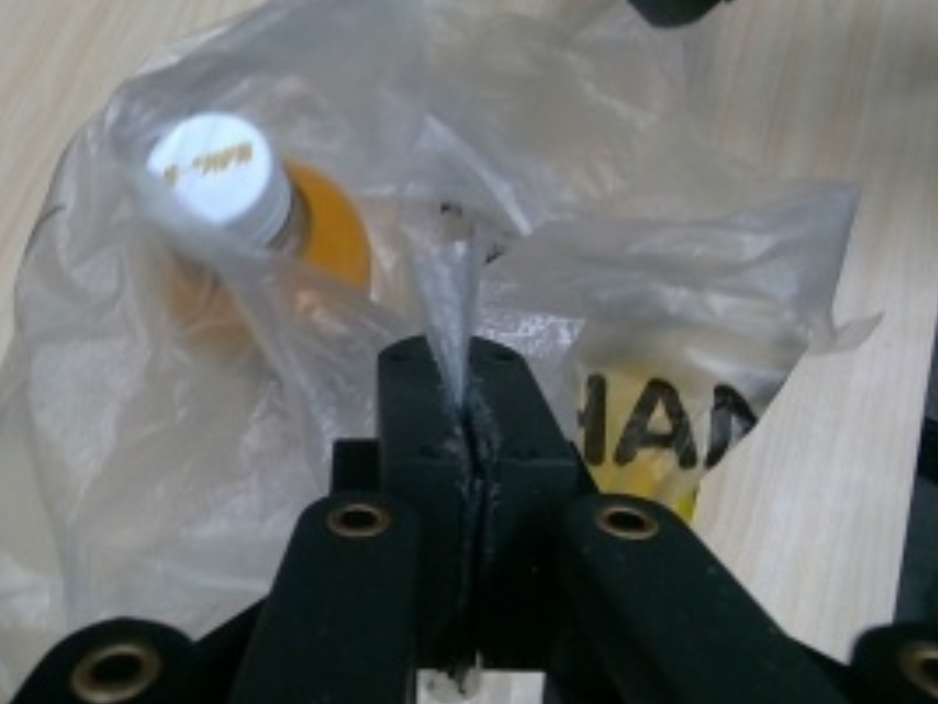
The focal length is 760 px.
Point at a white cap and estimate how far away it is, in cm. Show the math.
Pixel: (222, 169)
Edges: (193, 212), (264, 141)
Apparent size = √((264 − 193)² + (212 − 141)²) = 100 px
Physical size ≈ 2.3 cm
Distance = focal length × physical size ÷ apparent size = 760 × 2.3 ÷ 100 = 17.5 cm
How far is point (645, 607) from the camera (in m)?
0.061
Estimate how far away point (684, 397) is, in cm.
24.3
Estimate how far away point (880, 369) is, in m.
0.300
